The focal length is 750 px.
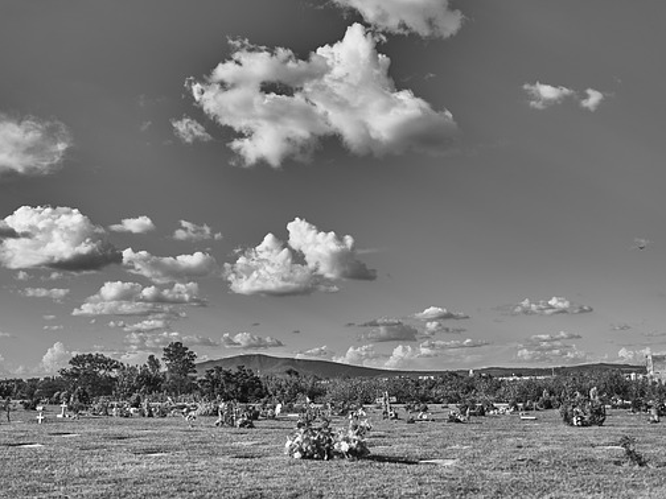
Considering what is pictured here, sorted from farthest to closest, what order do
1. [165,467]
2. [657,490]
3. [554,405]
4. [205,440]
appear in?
[554,405]
[205,440]
[165,467]
[657,490]

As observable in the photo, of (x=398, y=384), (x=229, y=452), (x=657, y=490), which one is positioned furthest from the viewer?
(x=398, y=384)

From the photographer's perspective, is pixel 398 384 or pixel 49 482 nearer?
pixel 49 482

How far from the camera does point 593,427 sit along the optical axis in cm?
3306

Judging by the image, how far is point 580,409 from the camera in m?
35.2

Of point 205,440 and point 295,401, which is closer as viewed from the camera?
point 205,440

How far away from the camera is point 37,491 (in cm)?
1249

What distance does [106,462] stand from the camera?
54.7 ft

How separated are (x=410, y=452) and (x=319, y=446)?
3.33m

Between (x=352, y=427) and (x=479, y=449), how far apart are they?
3.98 meters

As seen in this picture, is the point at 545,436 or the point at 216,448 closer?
the point at 216,448

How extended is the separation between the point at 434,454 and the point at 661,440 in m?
9.94

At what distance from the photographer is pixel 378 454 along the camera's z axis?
1865 cm

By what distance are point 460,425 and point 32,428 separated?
1801 cm

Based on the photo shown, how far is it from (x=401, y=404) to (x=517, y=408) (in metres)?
17.6

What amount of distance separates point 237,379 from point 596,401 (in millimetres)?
42414

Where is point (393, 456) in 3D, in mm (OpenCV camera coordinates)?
(1471, 5070, 18558)

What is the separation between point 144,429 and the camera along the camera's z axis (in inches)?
1191

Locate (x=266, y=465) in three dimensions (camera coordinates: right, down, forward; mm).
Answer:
(-1432, 4638, 16229)

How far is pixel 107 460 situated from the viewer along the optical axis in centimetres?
1726

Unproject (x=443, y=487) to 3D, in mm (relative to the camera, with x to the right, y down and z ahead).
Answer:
(1915, 4145, 13173)

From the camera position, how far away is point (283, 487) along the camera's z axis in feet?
42.1

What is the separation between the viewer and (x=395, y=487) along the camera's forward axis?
13.0m
